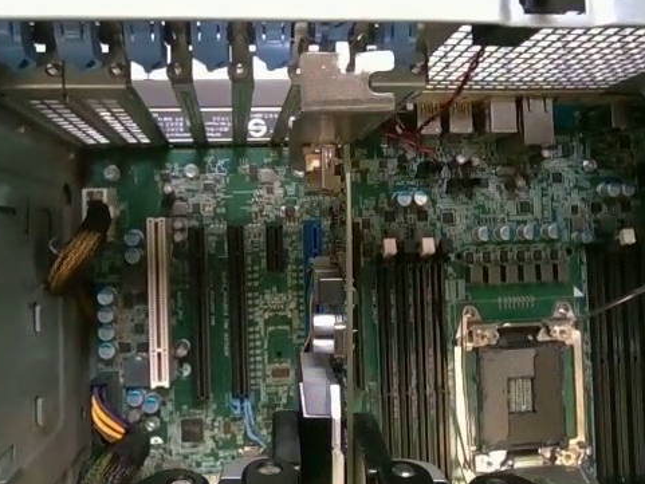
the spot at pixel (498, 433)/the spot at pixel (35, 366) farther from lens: The spot at pixel (498, 433).
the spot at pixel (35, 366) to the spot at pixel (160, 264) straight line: 3.0 inches.
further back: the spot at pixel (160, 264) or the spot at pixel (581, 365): The spot at pixel (581, 365).
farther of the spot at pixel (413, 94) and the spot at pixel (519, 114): The spot at pixel (519, 114).
